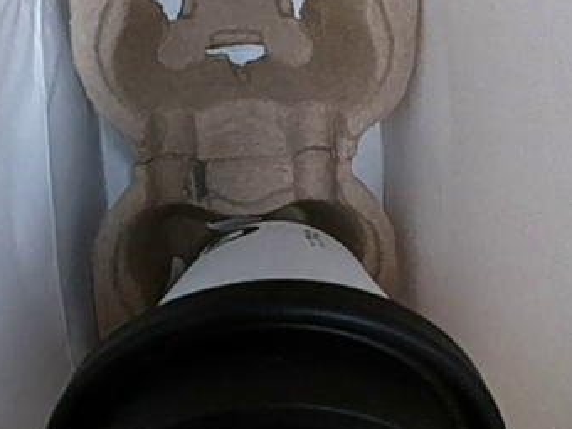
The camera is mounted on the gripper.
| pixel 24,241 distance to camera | 19.9 centimeters. |
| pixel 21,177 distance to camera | 19.5 centimeters. |
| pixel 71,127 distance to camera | 20.4 centimeters. |
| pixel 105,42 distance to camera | 16.5 centimeters. |
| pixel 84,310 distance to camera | 22.0 centimeters. |
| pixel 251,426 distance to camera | 7.3 centimeters. |
